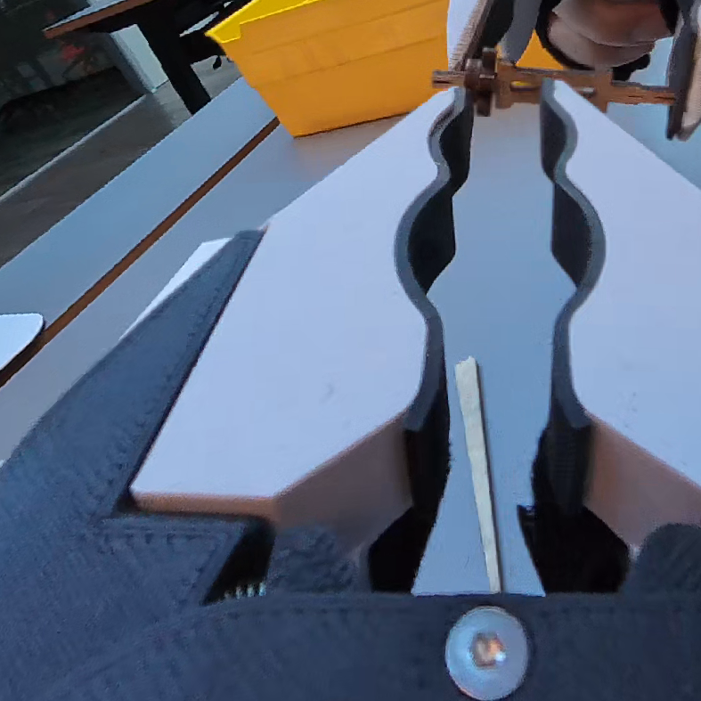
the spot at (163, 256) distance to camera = 51.5 centimetres.
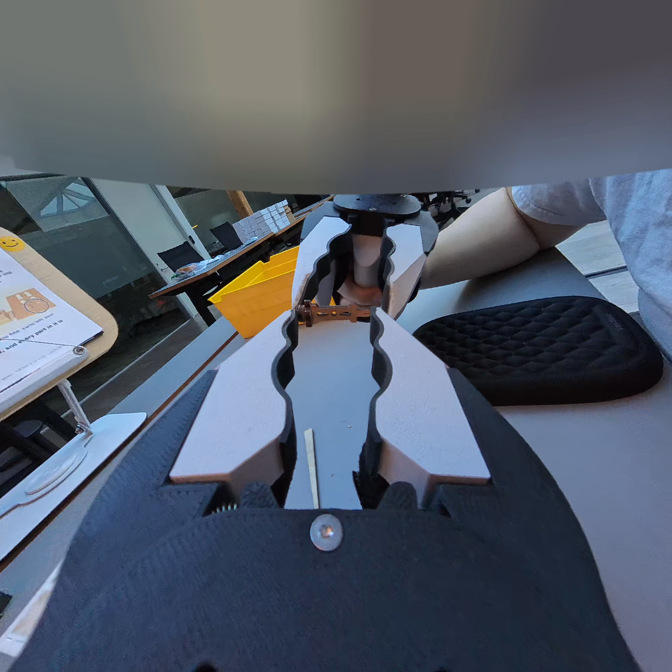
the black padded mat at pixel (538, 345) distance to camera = 23.4 centimetres.
